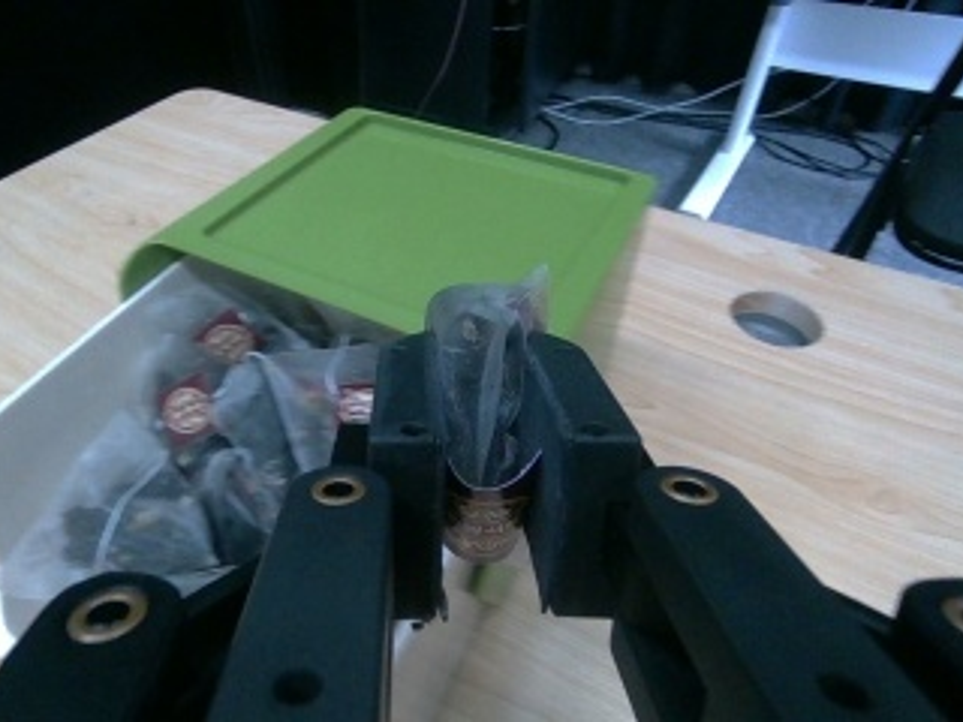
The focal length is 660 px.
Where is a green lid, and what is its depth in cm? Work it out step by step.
Pixel: (401, 206)
Endpoints: (214, 197), (620, 251)
Apparent span = sqrt((620 - 214)^2 + (251 - 197)^2) = 410 px
Actual span ≈ 14.2 cm
Distance = focal length * actual span / apparent span = 660 * 14.2 / 410 = 22.9 cm
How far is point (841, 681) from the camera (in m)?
0.048
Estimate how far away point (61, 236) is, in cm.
45.4
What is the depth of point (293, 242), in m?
0.222
